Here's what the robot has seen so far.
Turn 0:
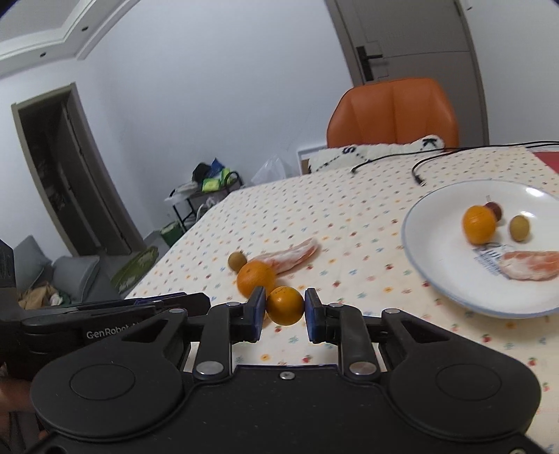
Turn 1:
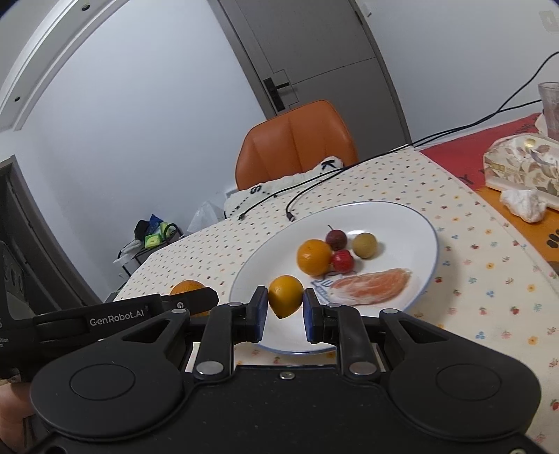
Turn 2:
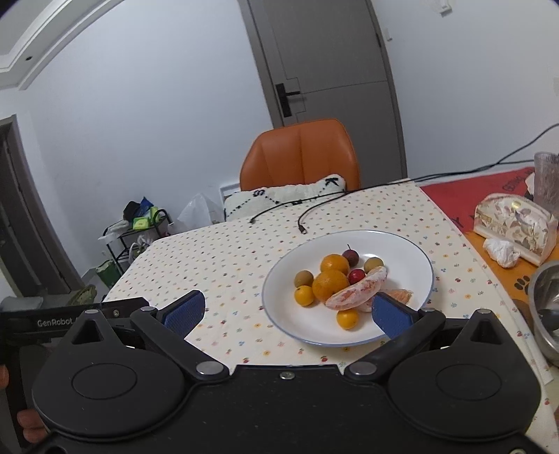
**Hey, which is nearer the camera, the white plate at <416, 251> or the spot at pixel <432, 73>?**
The white plate at <416, 251>

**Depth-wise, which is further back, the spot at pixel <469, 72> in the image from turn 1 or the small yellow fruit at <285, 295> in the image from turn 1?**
The spot at pixel <469, 72> in the image from turn 1

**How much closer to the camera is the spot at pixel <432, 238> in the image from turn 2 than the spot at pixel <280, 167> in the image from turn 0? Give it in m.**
1.3 meters

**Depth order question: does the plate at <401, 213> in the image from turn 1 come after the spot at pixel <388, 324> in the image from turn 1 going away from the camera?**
Yes

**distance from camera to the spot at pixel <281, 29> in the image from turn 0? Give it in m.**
1.3 meters

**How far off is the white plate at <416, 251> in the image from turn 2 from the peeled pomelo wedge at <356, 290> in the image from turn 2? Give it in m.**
0.1 meters

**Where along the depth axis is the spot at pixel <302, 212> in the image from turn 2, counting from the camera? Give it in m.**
0.6 meters

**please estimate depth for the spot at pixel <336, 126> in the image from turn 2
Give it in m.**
0.9 meters

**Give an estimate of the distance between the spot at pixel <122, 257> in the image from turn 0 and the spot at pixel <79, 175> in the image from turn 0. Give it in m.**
1.1 meters

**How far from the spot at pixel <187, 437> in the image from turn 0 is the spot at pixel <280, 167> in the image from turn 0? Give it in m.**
1.7 meters

